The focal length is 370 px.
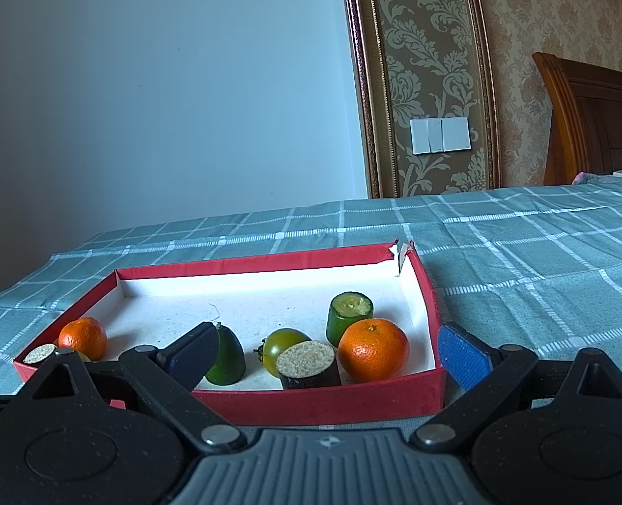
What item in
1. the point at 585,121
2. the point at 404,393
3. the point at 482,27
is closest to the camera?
the point at 404,393

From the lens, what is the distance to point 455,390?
19.6 centimetres

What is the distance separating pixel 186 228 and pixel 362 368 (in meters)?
0.543

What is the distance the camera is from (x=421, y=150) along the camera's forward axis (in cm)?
87.1

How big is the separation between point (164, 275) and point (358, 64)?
0.669m

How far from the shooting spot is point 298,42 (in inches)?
31.55

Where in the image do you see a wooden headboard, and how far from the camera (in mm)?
[598, 118], 885 mm

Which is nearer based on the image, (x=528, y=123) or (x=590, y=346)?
(x=590, y=346)

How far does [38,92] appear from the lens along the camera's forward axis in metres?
0.734

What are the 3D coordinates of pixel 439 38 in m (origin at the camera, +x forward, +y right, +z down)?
(0.794, 0.329, -0.556)

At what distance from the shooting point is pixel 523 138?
3.186ft

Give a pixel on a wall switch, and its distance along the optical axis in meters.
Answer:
[439, 135], 0.867 meters

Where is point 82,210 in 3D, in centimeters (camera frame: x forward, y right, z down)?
(85.8, -62.3, -10.7)

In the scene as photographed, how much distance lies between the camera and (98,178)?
84.2 cm

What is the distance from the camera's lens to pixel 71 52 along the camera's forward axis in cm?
72.5

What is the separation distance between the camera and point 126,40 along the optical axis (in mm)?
744

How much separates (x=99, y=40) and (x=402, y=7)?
0.796 metres

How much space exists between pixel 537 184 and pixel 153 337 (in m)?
1.185
